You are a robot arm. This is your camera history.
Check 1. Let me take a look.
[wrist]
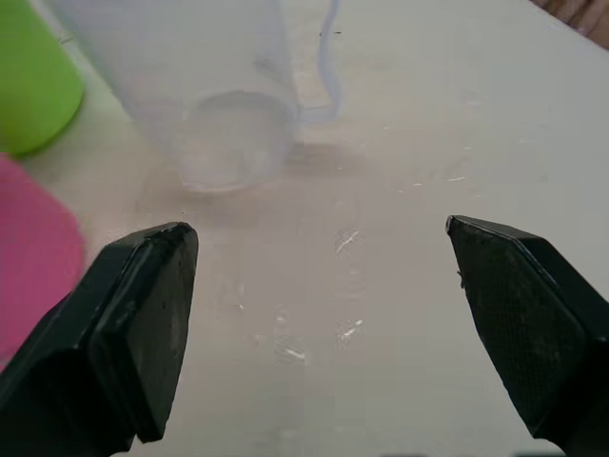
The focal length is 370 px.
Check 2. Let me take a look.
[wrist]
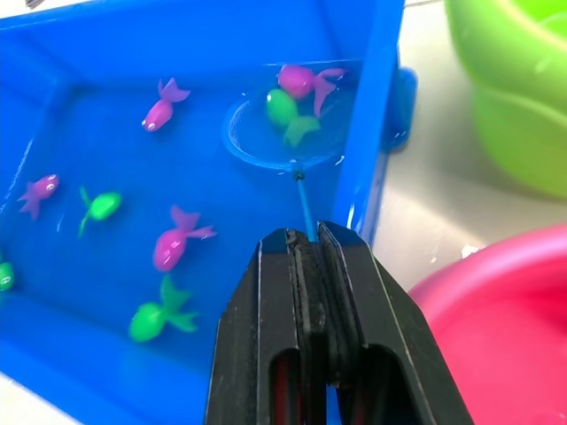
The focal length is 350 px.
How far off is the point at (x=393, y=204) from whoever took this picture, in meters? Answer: approximately 0.182 m
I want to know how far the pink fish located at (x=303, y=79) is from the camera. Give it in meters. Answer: approximately 0.192 m
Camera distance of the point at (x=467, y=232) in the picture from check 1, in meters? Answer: approximately 0.090 m
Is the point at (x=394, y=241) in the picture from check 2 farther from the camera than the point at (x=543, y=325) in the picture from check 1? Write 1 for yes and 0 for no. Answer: 1
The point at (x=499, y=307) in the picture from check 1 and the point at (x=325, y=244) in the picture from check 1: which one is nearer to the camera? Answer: the point at (x=499, y=307) in the picture from check 1
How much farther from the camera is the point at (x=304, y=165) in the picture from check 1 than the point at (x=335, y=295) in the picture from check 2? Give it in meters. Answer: 0.151 m
